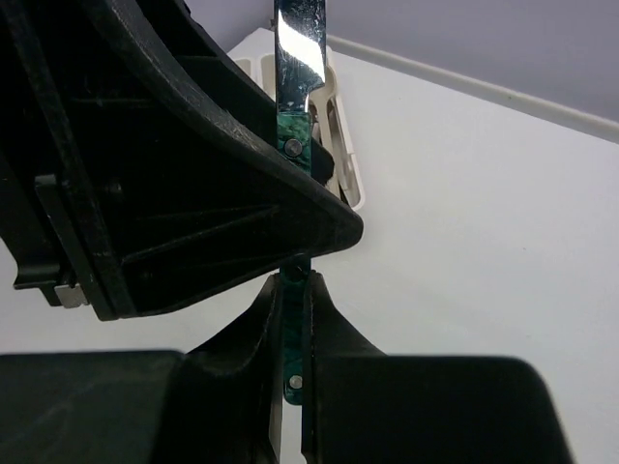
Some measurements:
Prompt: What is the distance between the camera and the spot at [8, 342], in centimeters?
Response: About 38.7 cm.

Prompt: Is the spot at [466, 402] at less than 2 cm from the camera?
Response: No.

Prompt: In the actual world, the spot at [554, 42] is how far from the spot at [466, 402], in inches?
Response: About 21.8 in.

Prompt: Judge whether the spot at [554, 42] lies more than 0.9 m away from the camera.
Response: No.

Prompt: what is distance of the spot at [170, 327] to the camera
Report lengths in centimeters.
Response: About 37.6 cm.

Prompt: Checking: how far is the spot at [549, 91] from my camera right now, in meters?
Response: About 0.489 m.

